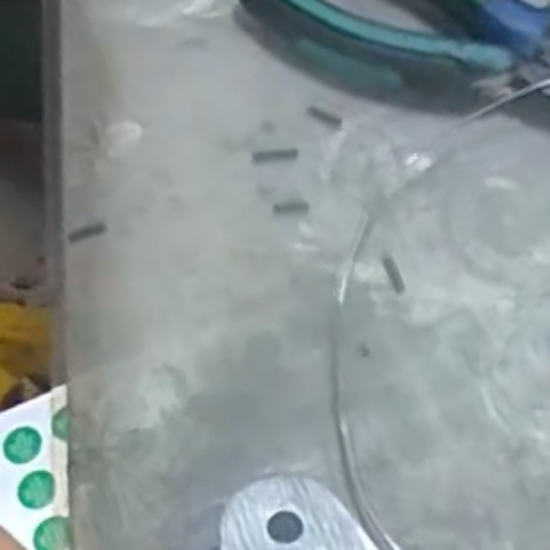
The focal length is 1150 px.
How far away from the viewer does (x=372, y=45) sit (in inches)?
13.36

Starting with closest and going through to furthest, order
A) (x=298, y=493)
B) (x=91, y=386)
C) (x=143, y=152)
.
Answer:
(x=298, y=493) → (x=91, y=386) → (x=143, y=152)

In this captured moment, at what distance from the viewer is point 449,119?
13.24 inches

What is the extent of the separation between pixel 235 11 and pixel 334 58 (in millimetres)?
41

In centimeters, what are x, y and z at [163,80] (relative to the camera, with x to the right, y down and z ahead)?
(-3.4, -5.9, 34.9)

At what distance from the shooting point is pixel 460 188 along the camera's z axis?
1.069 ft

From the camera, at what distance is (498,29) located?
1.097 ft

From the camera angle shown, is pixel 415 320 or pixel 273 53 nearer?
pixel 415 320

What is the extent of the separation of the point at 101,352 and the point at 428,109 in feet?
0.394

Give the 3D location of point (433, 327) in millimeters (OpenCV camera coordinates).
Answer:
(42, 14, 301)

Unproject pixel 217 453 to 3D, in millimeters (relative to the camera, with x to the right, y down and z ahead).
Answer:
(-14, 44, 282)

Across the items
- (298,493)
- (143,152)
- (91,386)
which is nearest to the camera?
(298,493)

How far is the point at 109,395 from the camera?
0.289m

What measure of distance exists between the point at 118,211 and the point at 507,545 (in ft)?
0.447

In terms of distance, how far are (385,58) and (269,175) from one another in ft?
0.168

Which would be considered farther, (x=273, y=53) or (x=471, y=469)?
(x=273, y=53)

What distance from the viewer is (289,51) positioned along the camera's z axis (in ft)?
1.134

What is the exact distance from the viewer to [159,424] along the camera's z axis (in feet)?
0.936

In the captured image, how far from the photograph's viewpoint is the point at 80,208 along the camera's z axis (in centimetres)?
31.7

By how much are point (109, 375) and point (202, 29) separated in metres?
0.125

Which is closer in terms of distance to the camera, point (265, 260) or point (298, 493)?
point (298, 493)

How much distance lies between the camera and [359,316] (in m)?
0.302

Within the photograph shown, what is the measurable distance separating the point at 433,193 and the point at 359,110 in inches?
1.39
